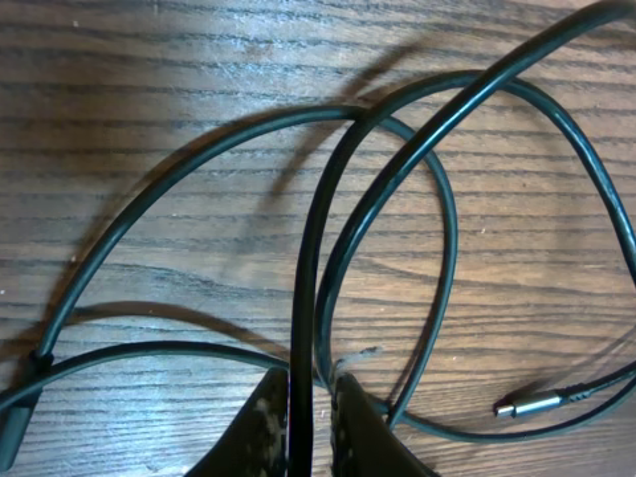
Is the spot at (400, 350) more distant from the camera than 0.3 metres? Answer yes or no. No
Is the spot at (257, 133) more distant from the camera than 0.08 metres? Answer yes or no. Yes
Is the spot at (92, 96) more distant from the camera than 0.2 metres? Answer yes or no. No
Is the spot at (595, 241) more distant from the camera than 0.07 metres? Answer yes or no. Yes
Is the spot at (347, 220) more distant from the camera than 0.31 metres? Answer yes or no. No
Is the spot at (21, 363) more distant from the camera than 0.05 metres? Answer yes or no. Yes
